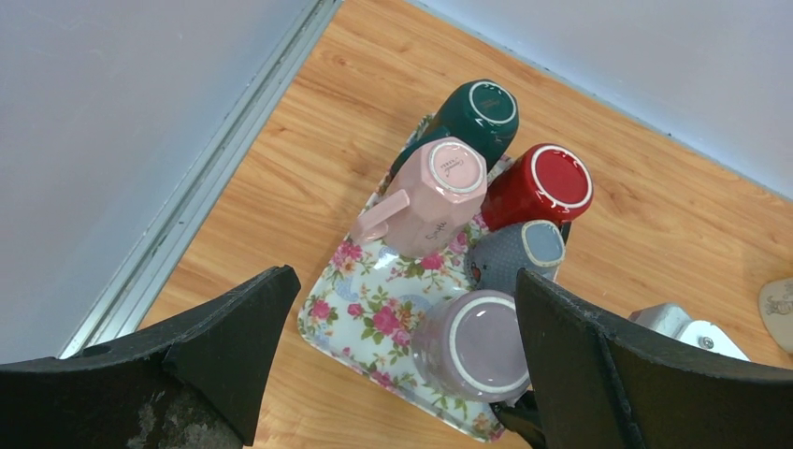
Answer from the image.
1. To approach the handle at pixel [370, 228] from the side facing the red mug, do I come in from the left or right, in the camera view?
right
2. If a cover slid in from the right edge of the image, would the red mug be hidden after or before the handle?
before
